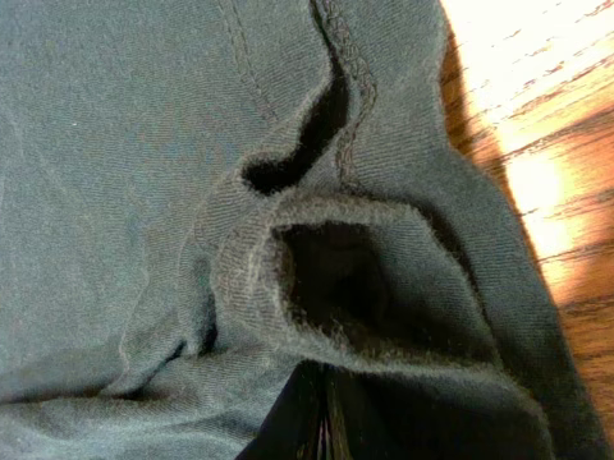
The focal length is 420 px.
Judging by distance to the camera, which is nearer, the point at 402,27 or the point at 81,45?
the point at 402,27

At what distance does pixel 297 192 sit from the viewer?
0.089 metres

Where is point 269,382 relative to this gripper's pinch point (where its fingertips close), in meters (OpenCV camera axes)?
(-0.013, 0.003, 0.008)

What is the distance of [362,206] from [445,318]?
0.027m

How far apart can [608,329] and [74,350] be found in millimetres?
163

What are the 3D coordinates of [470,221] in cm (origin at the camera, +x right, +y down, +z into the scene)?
(3.0, -0.1, 7.4)

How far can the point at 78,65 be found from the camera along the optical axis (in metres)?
0.119

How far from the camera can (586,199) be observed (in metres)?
0.066

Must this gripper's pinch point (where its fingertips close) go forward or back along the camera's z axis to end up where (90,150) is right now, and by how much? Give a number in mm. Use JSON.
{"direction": "forward", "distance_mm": 29}

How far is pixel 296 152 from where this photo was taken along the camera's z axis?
0.088 m

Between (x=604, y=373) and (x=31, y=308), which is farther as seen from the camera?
(x=31, y=308)

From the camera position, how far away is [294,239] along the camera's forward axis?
0.295ft

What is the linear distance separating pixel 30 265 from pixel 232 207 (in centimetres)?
10.6

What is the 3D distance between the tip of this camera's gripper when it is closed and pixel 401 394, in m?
0.018

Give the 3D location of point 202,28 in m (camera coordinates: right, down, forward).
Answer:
(-0.024, -0.046, 0.095)

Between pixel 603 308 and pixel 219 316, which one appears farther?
pixel 219 316

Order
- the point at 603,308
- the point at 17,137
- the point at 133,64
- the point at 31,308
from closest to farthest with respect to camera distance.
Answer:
the point at 603,308 → the point at 133,64 → the point at 17,137 → the point at 31,308

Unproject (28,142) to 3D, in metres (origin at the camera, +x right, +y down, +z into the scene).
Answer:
(-0.091, -0.029, 0.139)

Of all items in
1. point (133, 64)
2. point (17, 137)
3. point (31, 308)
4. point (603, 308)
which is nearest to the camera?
point (603, 308)

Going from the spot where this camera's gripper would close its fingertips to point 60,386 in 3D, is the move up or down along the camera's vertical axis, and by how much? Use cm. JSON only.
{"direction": "down", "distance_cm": 2.6}

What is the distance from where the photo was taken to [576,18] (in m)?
0.061

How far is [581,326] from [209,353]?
0.090 metres

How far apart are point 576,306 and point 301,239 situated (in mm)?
53

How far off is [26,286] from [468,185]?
165 millimetres

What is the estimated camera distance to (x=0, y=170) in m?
0.152

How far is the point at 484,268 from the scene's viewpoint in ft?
0.244

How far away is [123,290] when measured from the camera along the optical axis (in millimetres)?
131
